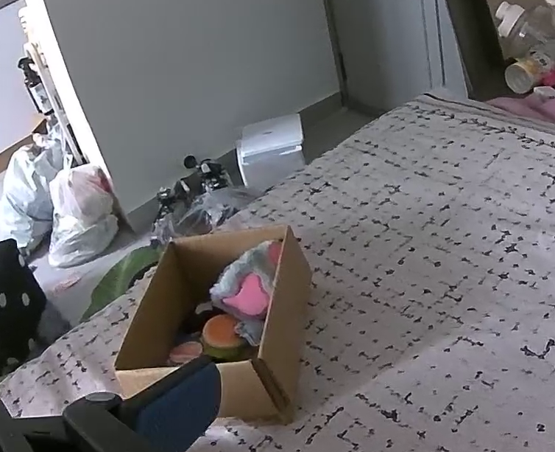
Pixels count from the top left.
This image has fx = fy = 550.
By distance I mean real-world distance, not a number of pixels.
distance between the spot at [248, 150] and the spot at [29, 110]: 1.4 metres
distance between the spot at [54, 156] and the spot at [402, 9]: 1.2 metres
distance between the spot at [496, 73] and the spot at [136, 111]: 1.0 metres
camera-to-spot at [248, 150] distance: 1.7 metres
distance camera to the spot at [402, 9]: 1.6 metres
